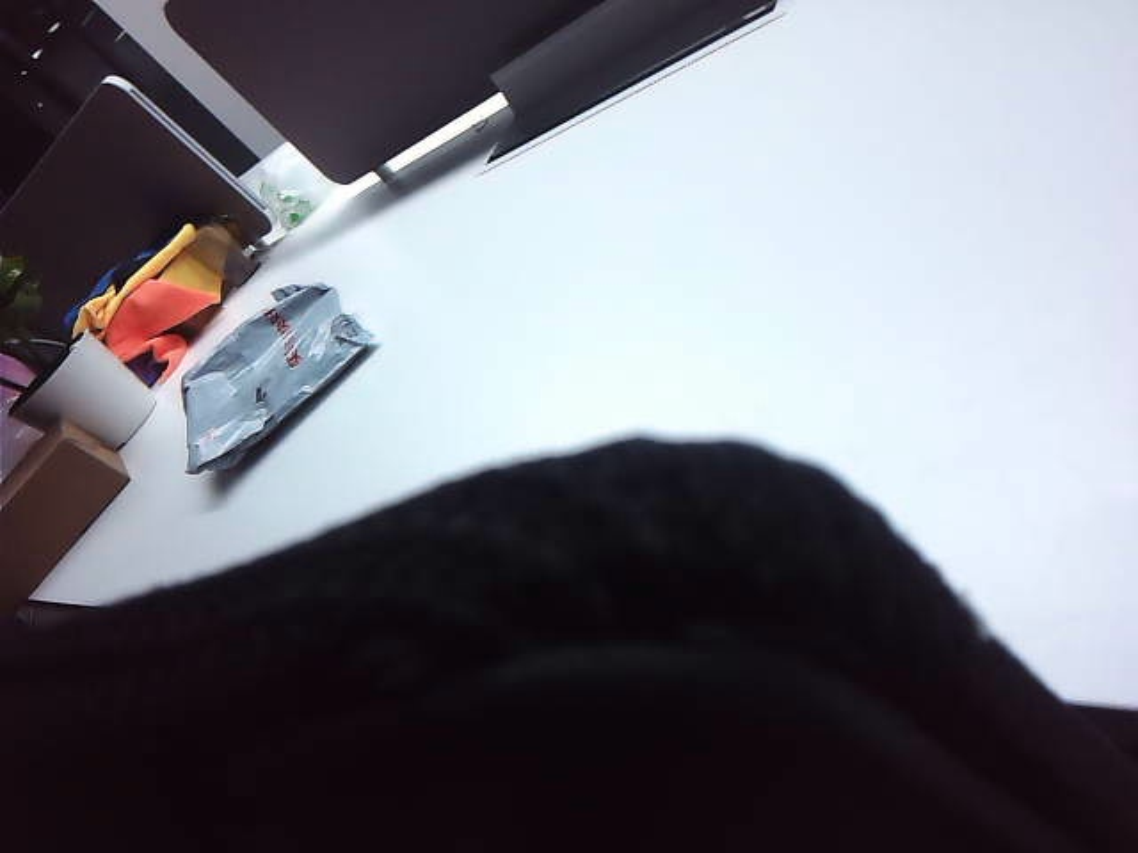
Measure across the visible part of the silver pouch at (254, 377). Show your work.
Real size ≈ 21.5 cm
Opposite edges: (185, 436), (340, 305)
Apparent size = √((340 - 185)² + (436 - 305)²) = 203 px
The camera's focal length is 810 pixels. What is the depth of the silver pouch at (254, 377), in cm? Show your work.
Depth = focal length × real size / apparent size = 810 × 21.5 / 203 = 85.8 cm
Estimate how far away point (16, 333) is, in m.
1.250
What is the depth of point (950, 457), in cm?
31.4
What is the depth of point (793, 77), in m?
0.617
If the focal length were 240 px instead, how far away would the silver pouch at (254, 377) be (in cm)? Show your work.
Depth = focal length × real size / apparent size = 240 × 21.5 / 203 = 25.4 cm
